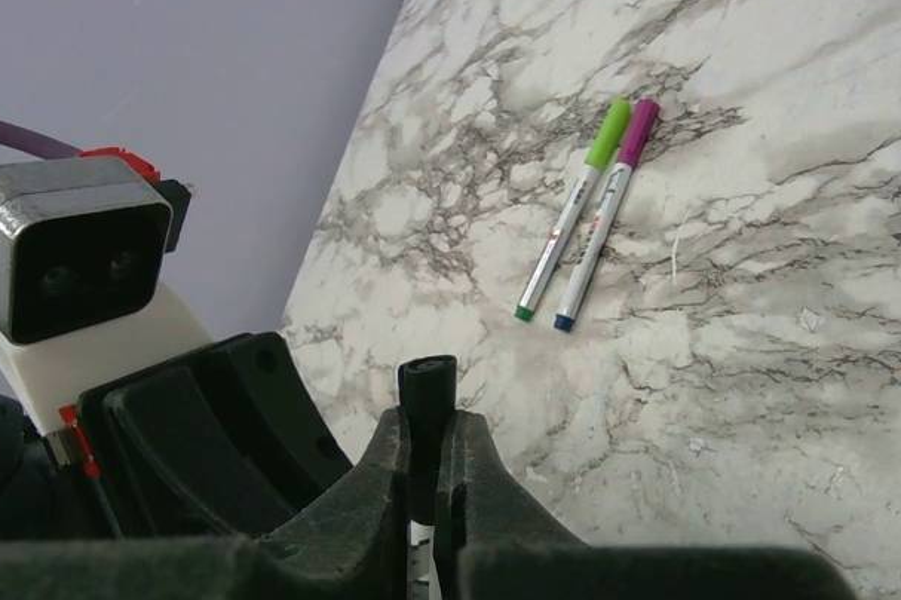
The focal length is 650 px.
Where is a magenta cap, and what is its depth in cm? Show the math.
Location: (649, 110)
Edge pixels: (625, 163), (650, 100)
Span in the image = sqrt((650 - 625)^2 + (163 - 100)^2) = 68 px
Actual span ≈ 3.9 cm
Depth = focal length * actual span / span in the image = 650 * 3.9 / 68 = 37.3 cm
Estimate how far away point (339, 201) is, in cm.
72.8
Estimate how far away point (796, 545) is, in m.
0.231
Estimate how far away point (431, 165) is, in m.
0.572
